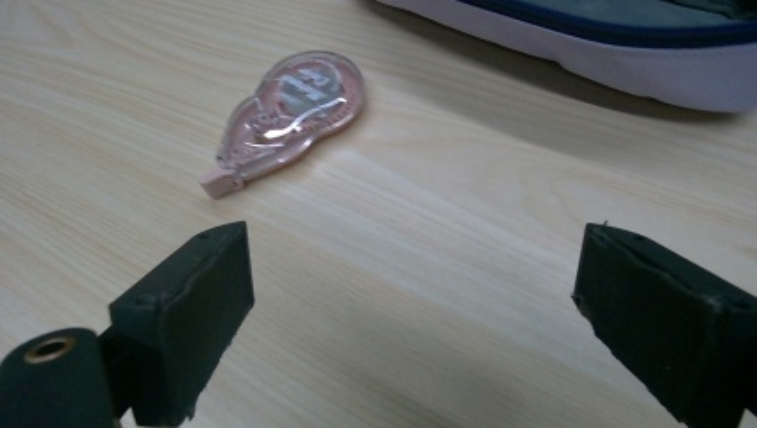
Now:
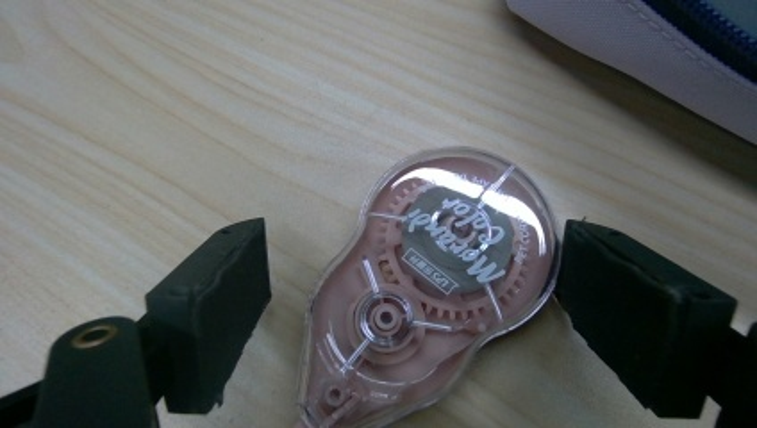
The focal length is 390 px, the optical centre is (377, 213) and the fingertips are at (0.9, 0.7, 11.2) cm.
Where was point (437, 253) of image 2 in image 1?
[293, 90]
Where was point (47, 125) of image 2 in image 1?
[87, 74]
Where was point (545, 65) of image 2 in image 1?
[382, 21]
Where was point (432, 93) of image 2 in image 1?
[312, 39]
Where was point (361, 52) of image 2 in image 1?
[272, 24]
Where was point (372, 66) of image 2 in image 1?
[278, 30]
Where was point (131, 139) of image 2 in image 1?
[136, 76]
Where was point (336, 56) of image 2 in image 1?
[257, 27]
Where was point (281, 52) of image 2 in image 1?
[224, 28]
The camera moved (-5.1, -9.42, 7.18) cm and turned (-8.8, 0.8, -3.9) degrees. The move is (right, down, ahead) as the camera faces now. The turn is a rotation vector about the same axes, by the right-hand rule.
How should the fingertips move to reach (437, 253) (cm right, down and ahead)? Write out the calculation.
Match in image 1: (293, 90)
Lens distortion: small
Corrected for the turn = (293, 90) rotated by (8.8, -0.8, 3.9) degrees = (293, 14)
Parallax in y = 14 - 253 = -239 px
Pixels from centre = 14 - 213 = -199 px
Depth = (focal length * move down - pixels from centre * move ahead) / parallax = (390 * (-9.42) - (-199) * 7.18) / (-239) = (-3673.8 - (-1428.82)) / (-239) = -2244.98 / (-239) = 9.4 cm
Right of the camera = (x - centre x) * depth / focal length = (437 - 377) * 9.4 / 390 = 1.4 cm
Down from the camera = (y - centre y) * depth / focal length = (253 - 213) * 9.4 / 390 = 1.0 cm
From the fingertips = (right, down, depth) - fingertips = (1.4, 1.0, 9.4) - (0.9, 0.7, 11.2) = (0.5, 0.3, -1.8) cm
Is that point where the fingertips would close? yes
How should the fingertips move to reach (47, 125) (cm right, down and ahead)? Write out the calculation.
Match in image 1: (87, 74)
Lens distortion: small
Corrected for the turn = (87, 74) rotated by (8.8, -0.8, 3.9) degrees = (69, -22)
Parallax in y = -22 - 125 = -147 px
Pixels from centre = -22 - 213 = -235 px
Depth = (focal length * move down - pixels from centre * move ahead) / parallax = (390 * (-9.42) - (-235) * 7.18) / (-147) = (-3673.8 - (-1687.3)) / (-147) = -1986.5 / (-147) = 13.5 cm
Right of the camera ~ -11.6 cm
Down from the camera ~ -3.1 cm
From the fingertips = (right, down, depth) - fingertips = (-11.6, -3.1, 13.5) - (0.9, 0.7, 11.2) = (-12.5, -3.8, 2.3) cm
Is that point where the fingertips would close? no
